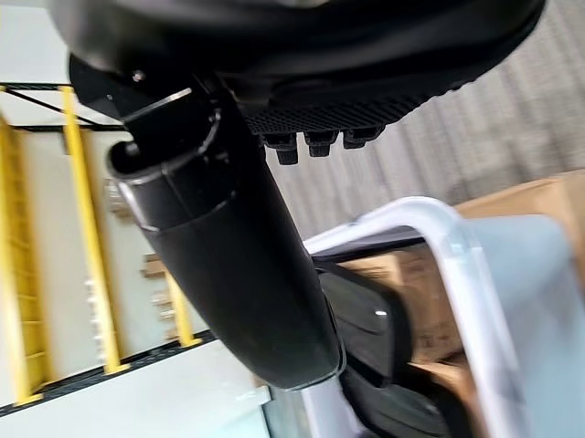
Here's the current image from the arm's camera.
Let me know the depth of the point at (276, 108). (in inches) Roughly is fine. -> Close to 3 inches.
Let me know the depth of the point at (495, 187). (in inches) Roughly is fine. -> Close to 24 inches.
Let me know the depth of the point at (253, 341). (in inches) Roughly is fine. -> Close to 3 inches.
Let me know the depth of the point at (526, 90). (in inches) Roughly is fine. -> Close to 21 inches.
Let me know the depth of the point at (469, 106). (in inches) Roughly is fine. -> Close to 25 inches.
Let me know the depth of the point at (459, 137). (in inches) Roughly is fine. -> Close to 26 inches.
